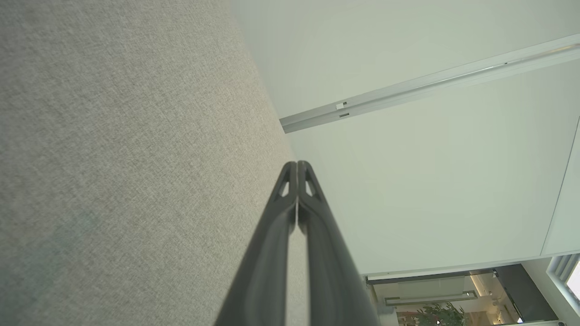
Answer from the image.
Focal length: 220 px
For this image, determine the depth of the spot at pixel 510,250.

I'd say 97.7 centimeters.

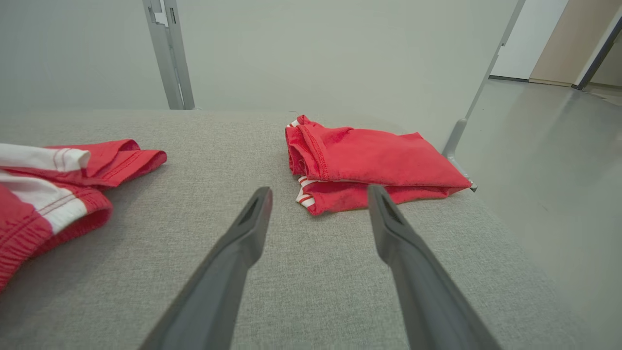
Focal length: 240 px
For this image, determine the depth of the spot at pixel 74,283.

I'd say 16.3 centimeters.

